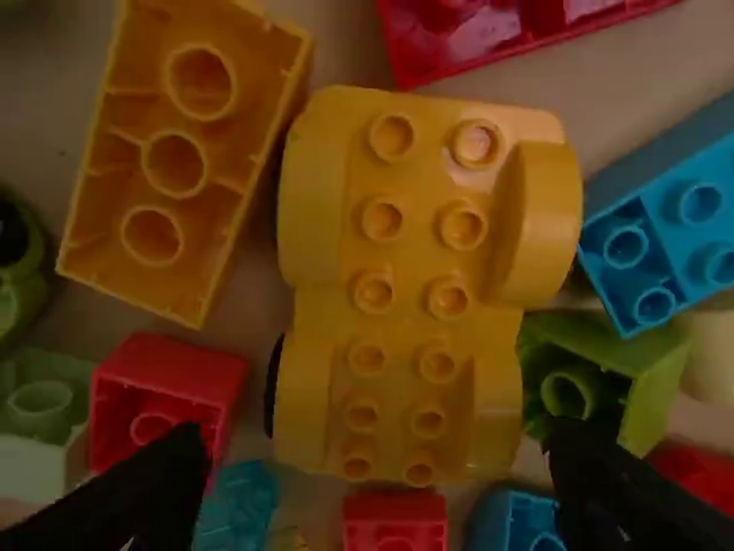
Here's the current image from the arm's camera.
What's the approach-axis offset to the orange-yellow block @ x=185, y=155 from the fingertips in m?
=> The orange-yellow block @ x=185, y=155 is 0.023 meters ahead.
What's the left-right and up-down distance between where the gripper is pointing and the orange-yellow block @ x=185, y=155 in m?
=> You'd go 0.040 meters to the left and 0.055 meters up.
